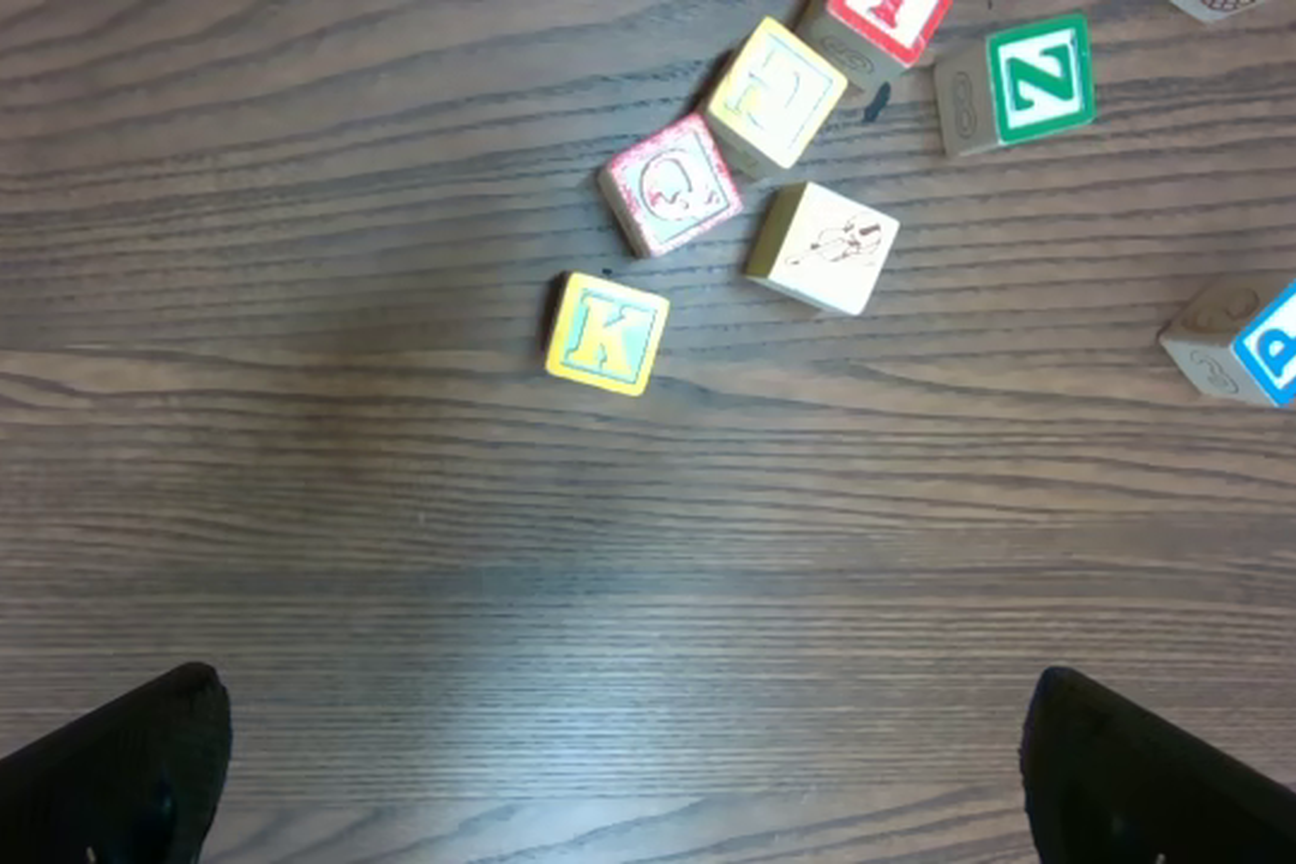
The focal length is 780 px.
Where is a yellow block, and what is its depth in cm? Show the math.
Location: (608, 325)
Opposite edges: (557, 321), (657, 349)
Apparent span = √((657 − 557)² + (349 − 321)²) = 104 px
Physical span ≈ 2.9 cm
Distance from the camera = focal length × physical span ÷ apparent span = 780 × 2.9 ÷ 104 = 21.8 cm
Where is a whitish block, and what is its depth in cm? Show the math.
Location: (829, 238)
Opposite edges: (801, 298), (843, 198)
Apparent span = √((843 − 801)² + (298 − 198)²) = 108 px
Physical span ≈ 3.0 cm
Distance from the camera = focal length × physical span ÷ apparent span = 780 × 3.0 ÷ 108 = 21.7 cm
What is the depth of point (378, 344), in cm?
24.5
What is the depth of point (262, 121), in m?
0.229
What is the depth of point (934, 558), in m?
0.281
